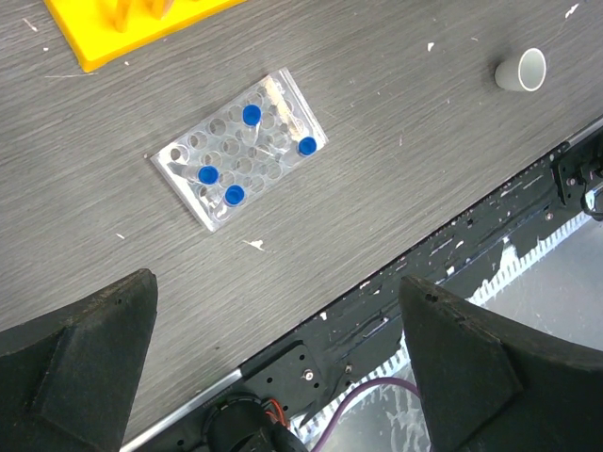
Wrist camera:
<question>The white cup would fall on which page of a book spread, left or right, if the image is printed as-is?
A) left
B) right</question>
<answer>B)</answer>
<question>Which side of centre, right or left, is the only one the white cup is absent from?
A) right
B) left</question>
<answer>B)</answer>
